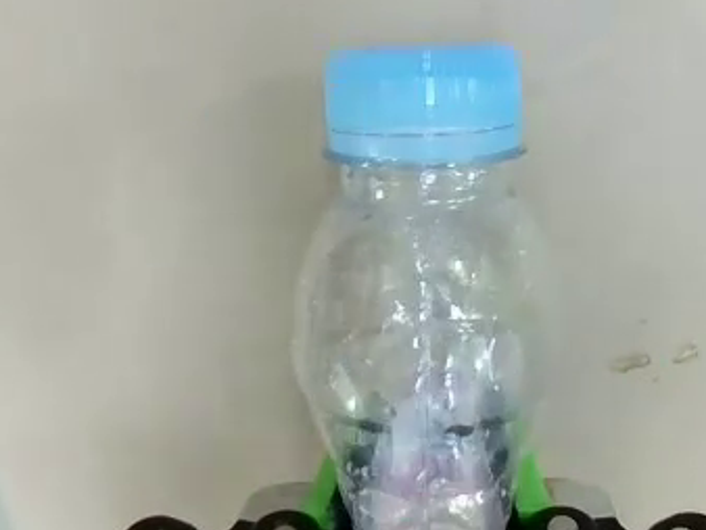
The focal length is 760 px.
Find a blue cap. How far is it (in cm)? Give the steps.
Pixel: (406, 103)
Endpoints: (326, 104), (521, 104)
Span in pixels = 521 - 326 = 195 px
True span ≈ 2.9 cm
Depth = focal length · true span / span in pixels = 760 · 2.9 / 195 = 11.3 cm
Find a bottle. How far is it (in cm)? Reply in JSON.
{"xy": [414, 343], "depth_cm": 10.7}
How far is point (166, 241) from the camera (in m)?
0.16
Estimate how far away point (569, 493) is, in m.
0.12
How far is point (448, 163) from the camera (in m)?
0.11
